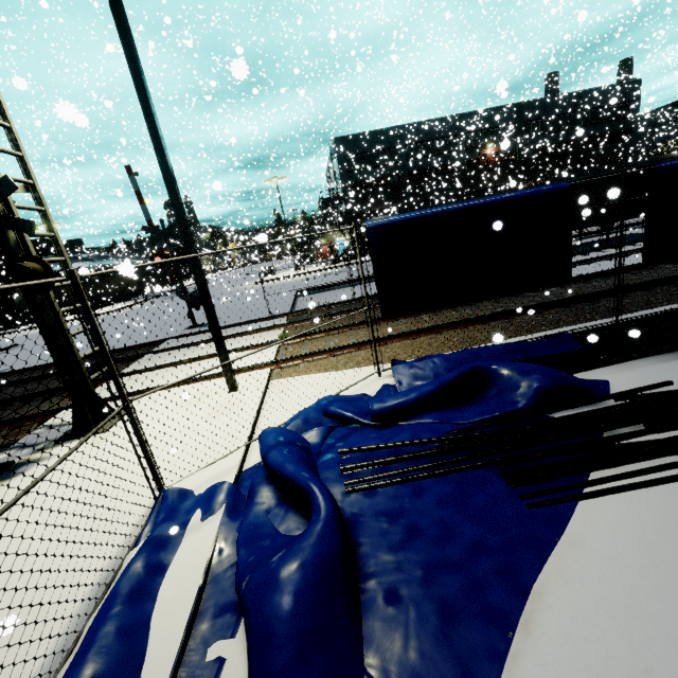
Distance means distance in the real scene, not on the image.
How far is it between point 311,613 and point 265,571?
1.70 ft

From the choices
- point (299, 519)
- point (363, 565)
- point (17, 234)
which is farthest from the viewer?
point (17, 234)

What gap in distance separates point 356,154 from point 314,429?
1829 inches

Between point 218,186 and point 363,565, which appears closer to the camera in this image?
point 363,565

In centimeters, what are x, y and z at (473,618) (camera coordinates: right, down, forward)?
(103, 214, 260)

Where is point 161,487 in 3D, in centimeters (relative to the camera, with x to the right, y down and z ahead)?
(-239, 200, 457)

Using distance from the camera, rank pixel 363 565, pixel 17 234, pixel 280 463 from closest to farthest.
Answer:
pixel 363 565 < pixel 280 463 < pixel 17 234

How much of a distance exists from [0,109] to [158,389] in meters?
6.17

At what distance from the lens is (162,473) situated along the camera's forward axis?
512 cm

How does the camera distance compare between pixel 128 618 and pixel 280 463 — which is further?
pixel 280 463

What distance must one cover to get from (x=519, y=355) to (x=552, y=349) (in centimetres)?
68

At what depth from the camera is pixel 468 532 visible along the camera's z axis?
332 centimetres

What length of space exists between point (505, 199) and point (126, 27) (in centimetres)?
729

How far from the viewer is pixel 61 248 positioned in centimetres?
671

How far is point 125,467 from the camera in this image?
546 centimetres

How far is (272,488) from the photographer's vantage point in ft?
14.2

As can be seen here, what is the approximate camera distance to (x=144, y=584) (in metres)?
3.23

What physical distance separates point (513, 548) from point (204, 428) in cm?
514

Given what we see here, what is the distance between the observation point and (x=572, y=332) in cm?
740

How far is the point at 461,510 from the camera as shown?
142 inches

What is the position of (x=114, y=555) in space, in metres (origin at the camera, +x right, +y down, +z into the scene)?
(-2.47, 2.39, 3.74)

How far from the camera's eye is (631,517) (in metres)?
3.18
